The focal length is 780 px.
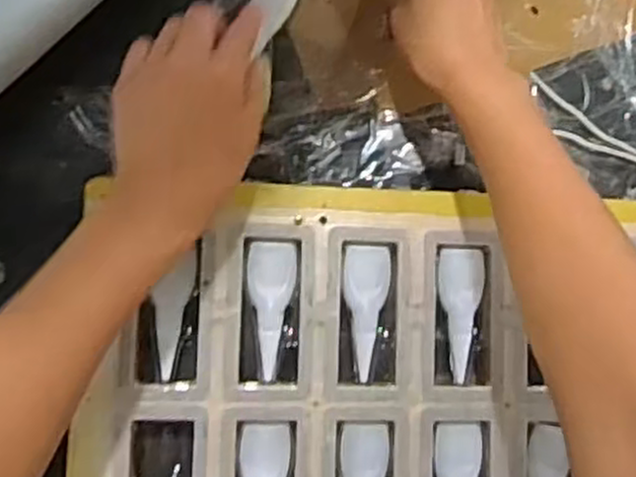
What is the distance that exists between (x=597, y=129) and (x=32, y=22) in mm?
381

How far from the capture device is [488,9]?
1.541 feet

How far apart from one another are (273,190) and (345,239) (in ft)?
0.182

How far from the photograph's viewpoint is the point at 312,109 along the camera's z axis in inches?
21.35

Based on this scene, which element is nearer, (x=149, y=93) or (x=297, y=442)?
(x=149, y=93)

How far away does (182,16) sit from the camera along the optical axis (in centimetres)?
43.9

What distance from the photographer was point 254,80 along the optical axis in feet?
1.487

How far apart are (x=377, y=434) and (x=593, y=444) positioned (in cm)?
17.5

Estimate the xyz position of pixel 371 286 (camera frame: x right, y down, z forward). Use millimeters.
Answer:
(36, 31, 502)

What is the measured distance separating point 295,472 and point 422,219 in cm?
17.9

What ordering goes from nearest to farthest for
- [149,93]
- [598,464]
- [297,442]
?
[598,464]
[149,93]
[297,442]

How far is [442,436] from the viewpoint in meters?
0.496

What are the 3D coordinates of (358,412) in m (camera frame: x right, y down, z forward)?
(0.027, 0.110, 0.492)

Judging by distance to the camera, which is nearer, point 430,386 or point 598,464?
point 598,464

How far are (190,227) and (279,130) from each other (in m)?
0.150

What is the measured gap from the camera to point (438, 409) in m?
0.494

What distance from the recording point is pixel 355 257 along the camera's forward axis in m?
0.505

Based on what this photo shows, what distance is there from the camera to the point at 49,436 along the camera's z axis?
0.367 m

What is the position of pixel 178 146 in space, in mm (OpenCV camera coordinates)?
(-70, -47, 409)

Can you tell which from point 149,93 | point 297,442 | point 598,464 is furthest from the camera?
point 297,442

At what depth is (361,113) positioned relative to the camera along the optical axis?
1.789 feet

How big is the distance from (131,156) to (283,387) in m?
0.173
